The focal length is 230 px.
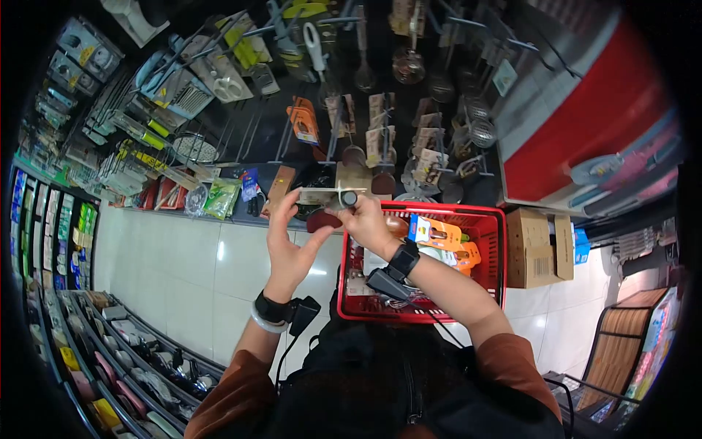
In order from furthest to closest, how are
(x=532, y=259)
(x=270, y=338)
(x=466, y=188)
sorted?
(x=466, y=188) → (x=532, y=259) → (x=270, y=338)

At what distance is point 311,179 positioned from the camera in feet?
3.87

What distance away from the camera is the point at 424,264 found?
317 mm

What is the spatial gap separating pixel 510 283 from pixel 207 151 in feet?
3.73

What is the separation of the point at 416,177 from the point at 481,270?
0.37 metres

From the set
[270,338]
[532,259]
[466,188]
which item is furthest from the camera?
[466,188]

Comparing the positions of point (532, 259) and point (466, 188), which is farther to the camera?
point (466, 188)

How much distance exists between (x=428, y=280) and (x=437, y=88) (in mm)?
474

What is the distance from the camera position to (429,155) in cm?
51.1

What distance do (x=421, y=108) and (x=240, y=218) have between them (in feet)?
3.64

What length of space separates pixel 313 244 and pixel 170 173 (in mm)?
1008

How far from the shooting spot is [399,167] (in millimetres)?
1067

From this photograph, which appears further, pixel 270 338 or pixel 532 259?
pixel 532 259

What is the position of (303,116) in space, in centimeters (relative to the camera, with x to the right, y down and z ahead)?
(-13.8, -28.6, 60.1)

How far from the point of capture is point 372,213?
0.34 m

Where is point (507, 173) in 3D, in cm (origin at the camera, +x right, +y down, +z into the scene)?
(41.6, -11.1, 48.4)

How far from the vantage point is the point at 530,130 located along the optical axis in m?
0.37

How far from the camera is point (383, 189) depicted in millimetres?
834

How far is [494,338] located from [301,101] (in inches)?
27.80

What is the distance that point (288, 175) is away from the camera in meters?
1.23

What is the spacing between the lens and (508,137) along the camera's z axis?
0.47 meters

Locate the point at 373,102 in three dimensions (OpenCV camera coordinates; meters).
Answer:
(0.066, -0.322, 0.586)
